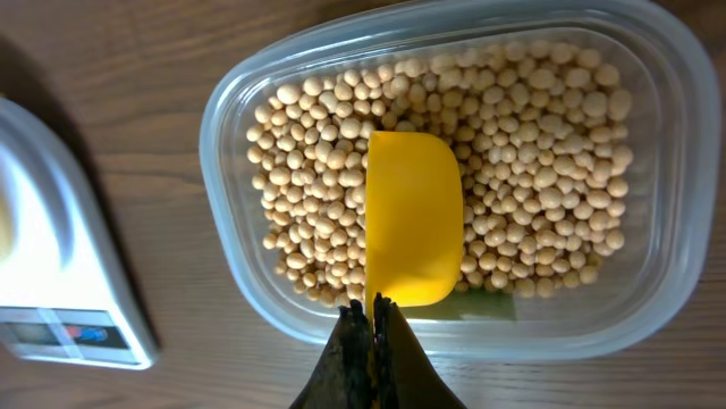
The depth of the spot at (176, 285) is 27 cm.
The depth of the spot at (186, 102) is 22 cm.
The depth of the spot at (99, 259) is 25 cm.
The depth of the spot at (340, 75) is 14 cm.
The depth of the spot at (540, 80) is 12 cm.
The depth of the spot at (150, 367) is 31 cm.
